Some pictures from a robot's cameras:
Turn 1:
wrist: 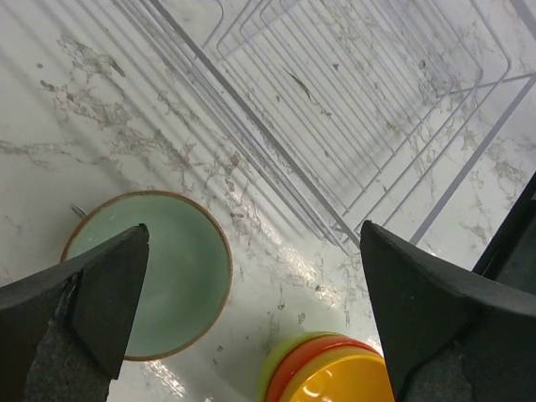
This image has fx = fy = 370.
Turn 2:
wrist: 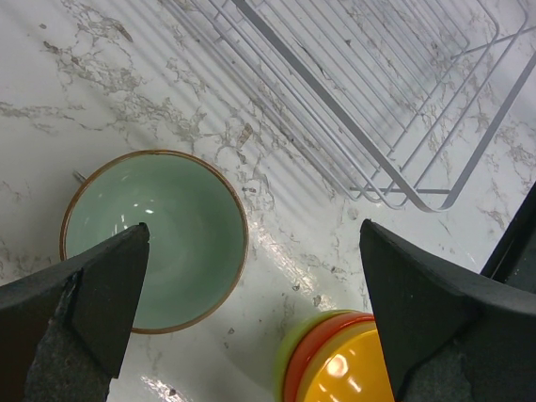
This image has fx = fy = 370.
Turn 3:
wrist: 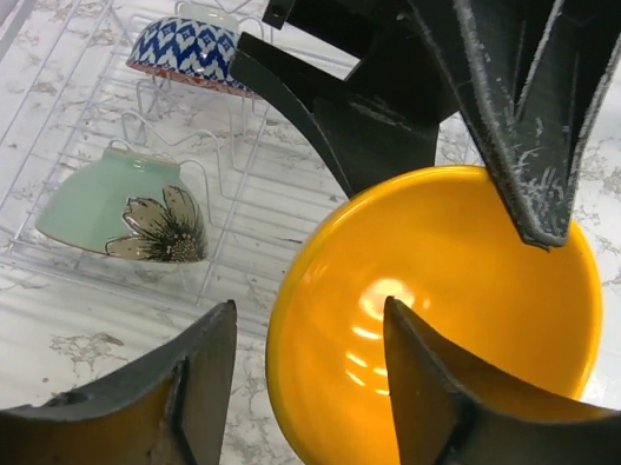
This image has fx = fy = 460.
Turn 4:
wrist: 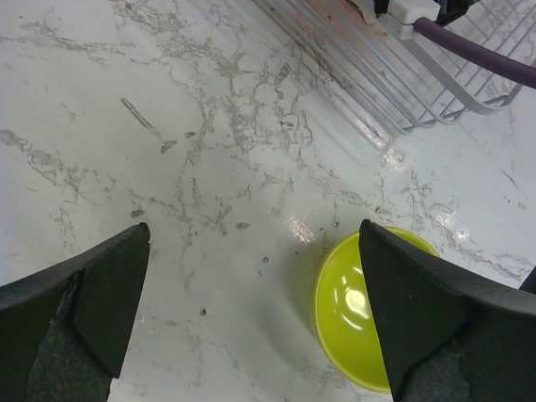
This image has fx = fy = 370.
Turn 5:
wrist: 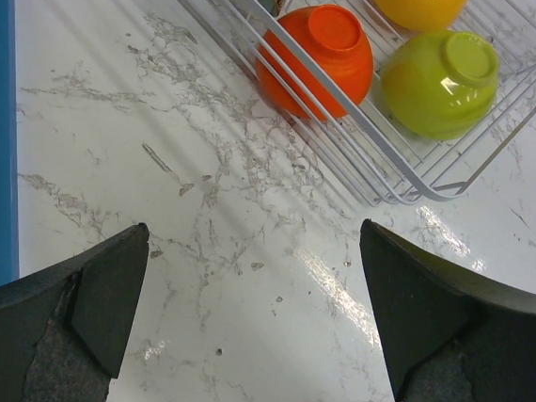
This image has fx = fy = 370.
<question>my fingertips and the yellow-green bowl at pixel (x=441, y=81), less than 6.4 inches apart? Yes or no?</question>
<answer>No.</answer>
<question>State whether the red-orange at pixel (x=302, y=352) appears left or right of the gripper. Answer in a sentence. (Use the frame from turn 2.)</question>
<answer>To bring the tool in line with the red-orange at pixel (x=302, y=352), nudge it right.</answer>
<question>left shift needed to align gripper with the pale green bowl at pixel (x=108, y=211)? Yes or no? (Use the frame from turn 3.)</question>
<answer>Yes.</answer>
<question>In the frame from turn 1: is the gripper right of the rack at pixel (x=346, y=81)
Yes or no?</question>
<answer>No.</answer>
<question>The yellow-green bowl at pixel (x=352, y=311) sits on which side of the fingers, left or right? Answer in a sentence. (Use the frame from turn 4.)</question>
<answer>With the gripper as reference, the yellow-green bowl at pixel (x=352, y=311) sits to the right.</answer>
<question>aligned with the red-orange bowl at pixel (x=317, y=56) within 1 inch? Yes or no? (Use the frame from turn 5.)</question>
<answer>No.</answer>
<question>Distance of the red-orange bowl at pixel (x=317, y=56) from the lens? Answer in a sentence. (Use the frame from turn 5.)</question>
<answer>By my estimate, the red-orange bowl at pixel (x=317, y=56) is 12.1 inches from the camera.</answer>
